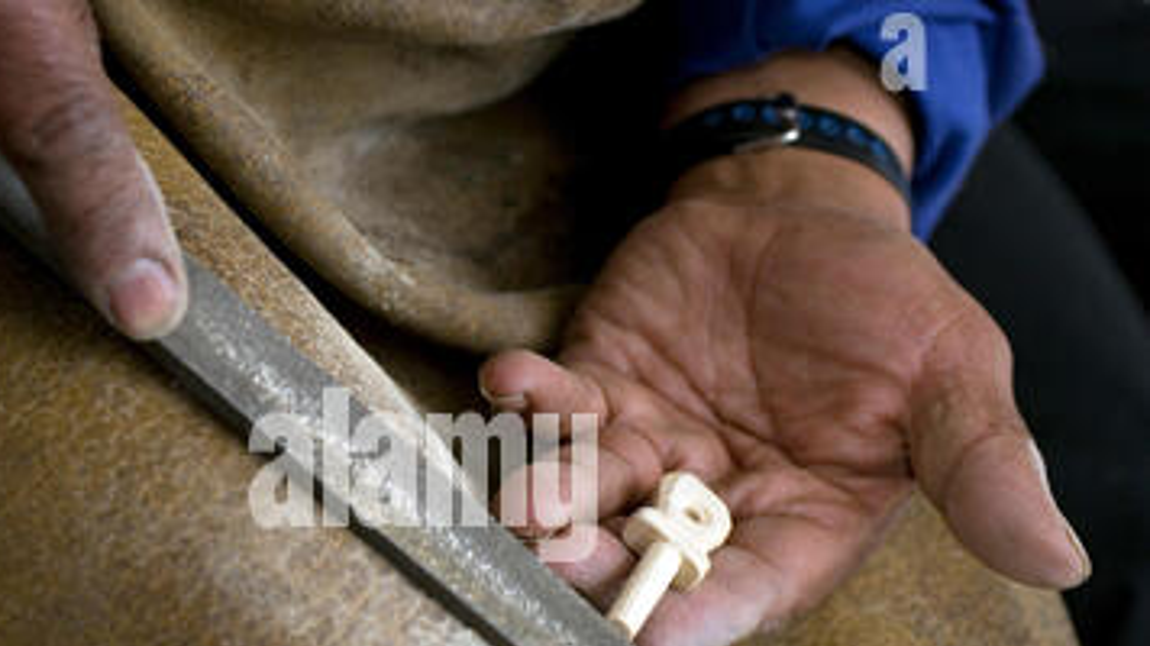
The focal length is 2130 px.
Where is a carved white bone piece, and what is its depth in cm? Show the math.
Position in the image: (670, 547)
Edges: (625, 631), (702, 482)
Apparent size = sqrt((702 - 625)**2 + (631 - 482)**2) = 168 px
Real size ~ 3.9 cm
Depth = focal length * real size / apparent size = 2130 * 3.9 / 168 = 49.4 cm
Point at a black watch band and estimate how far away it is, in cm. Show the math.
Position in the image: (776, 134)
Edges: (667, 130), (889, 146)
Apparent size = sqrt((889 - 667)**2 + (146 - 130)**2) = 223 px
Real size ~ 6.3 cm
Depth = focal length * real size / apparent size = 2130 * 6.3 / 223 = 60.2 cm
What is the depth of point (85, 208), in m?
0.419
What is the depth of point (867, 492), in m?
0.542
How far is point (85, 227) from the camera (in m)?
0.418
